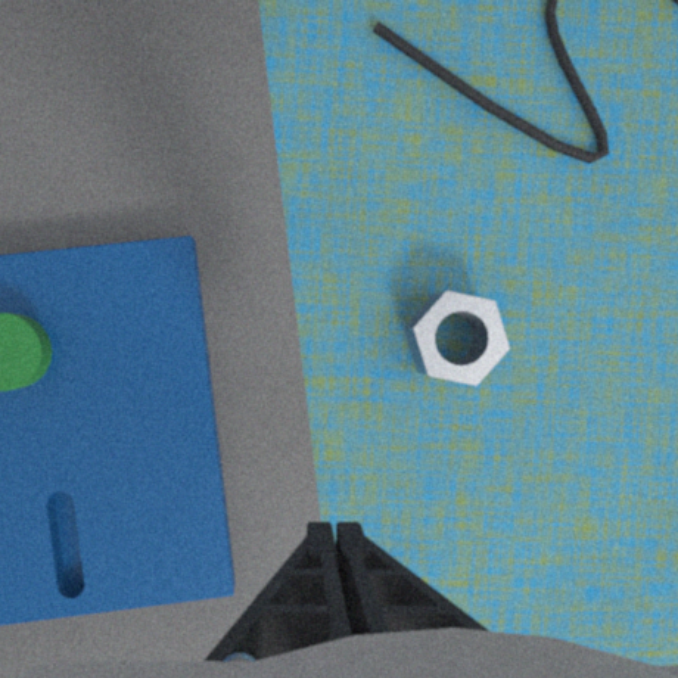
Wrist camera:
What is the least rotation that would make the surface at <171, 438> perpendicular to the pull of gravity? 0 degrees
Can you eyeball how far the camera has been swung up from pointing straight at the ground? 7 degrees
